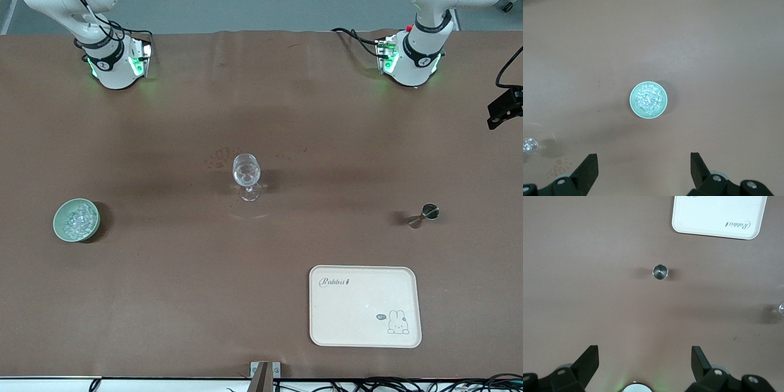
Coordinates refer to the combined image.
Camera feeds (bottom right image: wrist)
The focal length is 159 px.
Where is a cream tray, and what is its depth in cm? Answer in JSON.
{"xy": [686, 221], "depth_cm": 55.6}
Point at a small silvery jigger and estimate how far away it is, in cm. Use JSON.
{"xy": [660, 272], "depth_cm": 57.5}
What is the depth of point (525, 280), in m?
0.618
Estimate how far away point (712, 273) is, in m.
0.593
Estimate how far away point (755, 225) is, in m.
0.553
